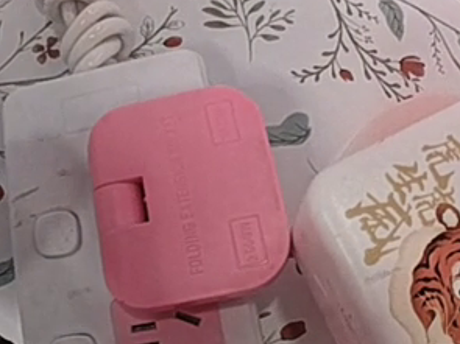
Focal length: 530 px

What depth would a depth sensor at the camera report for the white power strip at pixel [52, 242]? 17.6 cm
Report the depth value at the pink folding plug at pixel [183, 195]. 15.5 cm
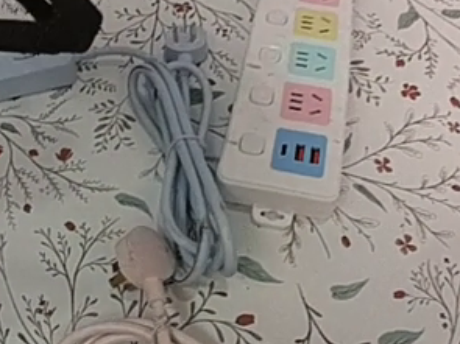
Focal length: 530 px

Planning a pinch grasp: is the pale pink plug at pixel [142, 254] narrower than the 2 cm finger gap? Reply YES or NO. NO
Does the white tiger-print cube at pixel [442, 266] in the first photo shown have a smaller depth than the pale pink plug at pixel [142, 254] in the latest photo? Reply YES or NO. YES
